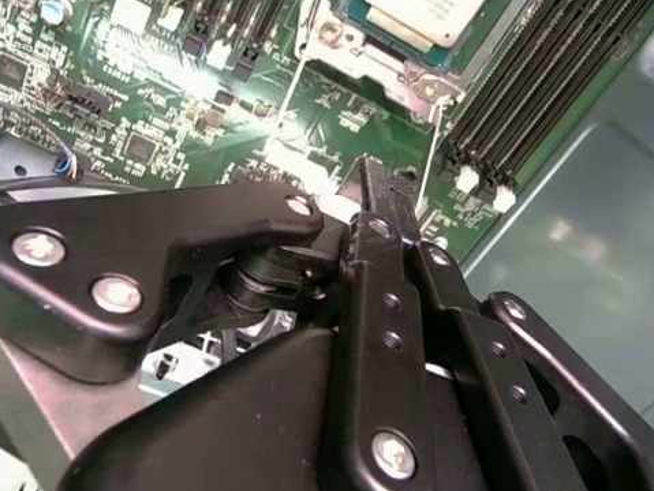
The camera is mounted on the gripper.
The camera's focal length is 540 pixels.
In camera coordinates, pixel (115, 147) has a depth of 24.0cm.
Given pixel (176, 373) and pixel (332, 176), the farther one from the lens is pixel (332, 176).
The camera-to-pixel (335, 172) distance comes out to 24.6cm.
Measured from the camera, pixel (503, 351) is 9.6cm away.
